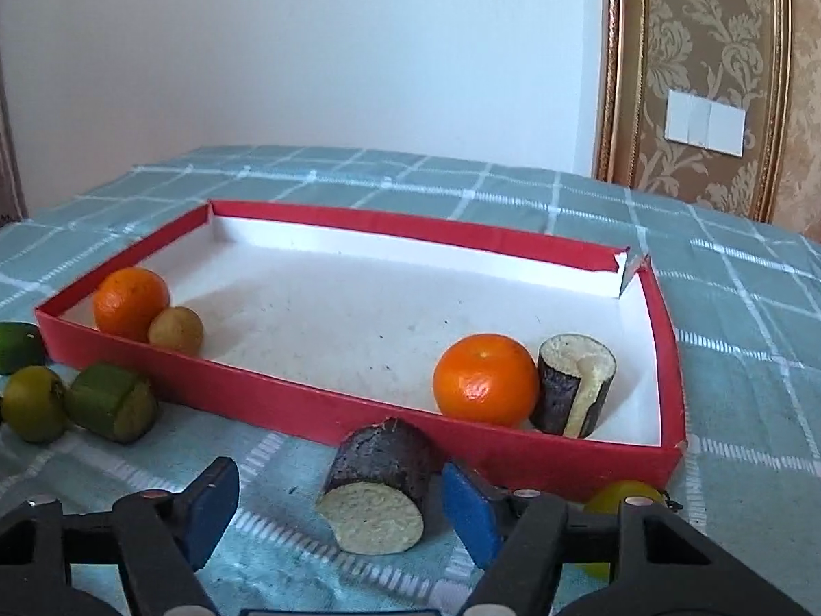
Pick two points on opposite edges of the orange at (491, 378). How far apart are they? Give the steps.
True span ≈ 4.3 cm
Edges: (434, 370), (538, 385)
Span in the image = sqrt((538 - 434)^2 + (385 - 370)^2) = 105 px
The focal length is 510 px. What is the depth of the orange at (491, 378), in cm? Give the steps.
Depth = focal length * true span / span in the image = 510 * 4.3 / 105 = 20.9 cm
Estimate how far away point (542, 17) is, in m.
0.70
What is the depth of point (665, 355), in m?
0.21
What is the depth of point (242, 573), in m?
0.16
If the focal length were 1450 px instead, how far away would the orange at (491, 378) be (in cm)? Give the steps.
Depth = focal length * true span / span in the image = 1450 * 4.3 / 105 = 59.4 cm
